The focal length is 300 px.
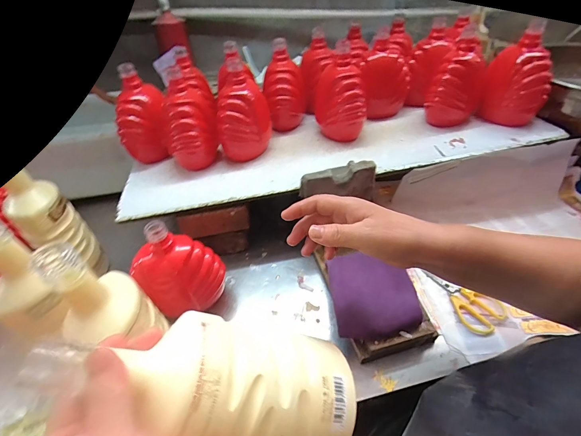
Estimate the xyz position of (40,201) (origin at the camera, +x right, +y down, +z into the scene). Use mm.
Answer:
(-362, -25, 436)

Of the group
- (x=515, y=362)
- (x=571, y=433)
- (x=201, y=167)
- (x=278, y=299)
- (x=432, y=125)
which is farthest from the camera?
(x=432, y=125)

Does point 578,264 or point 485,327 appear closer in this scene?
point 578,264

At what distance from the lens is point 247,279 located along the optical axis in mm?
527

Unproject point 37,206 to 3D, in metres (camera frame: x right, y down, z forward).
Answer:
(-0.360, -0.017, 0.429)

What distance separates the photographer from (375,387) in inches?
15.57

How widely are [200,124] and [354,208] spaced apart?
0.34 metres

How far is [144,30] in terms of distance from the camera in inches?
29.28

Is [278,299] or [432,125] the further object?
[432,125]

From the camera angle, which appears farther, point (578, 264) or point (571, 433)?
point (578, 264)

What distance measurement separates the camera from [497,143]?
564mm

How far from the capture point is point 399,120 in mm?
685

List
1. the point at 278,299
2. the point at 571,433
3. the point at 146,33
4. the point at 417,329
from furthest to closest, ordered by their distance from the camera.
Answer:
the point at 146,33
the point at 278,299
the point at 417,329
the point at 571,433

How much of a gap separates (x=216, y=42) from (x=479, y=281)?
0.85m

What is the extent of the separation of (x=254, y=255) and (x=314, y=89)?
360mm

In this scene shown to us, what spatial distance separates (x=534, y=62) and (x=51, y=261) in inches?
30.50

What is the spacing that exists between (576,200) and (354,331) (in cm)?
56.8

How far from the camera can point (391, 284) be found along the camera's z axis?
0.42 m

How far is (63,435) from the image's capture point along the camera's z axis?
174 mm

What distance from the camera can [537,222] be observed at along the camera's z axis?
1.959 feet

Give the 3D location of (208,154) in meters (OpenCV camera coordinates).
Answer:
(-0.150, -0.116, 0.549)

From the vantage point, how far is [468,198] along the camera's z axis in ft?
1.99

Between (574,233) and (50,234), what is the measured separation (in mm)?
912
